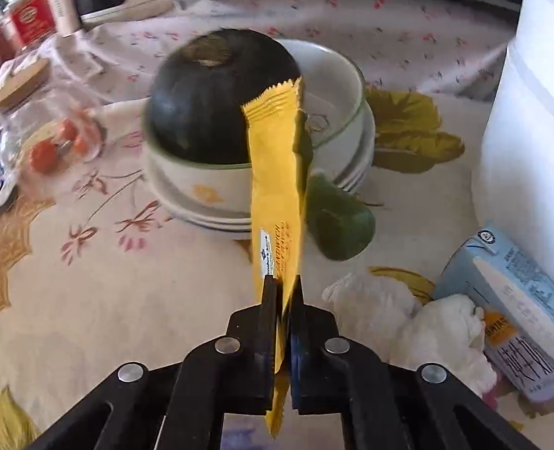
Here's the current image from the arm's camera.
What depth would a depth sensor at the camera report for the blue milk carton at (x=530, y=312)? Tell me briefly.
Looks like 10.8 cm.
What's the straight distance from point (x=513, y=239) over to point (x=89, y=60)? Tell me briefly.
Approximately 50.1 cm.
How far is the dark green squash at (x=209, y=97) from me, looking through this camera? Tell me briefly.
About 15.5 cm.
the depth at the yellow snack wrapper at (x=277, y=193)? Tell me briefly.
10.7 cm.
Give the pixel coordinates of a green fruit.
(x=342, y=223)
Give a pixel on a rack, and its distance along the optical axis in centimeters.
I don't see any rack in this image.
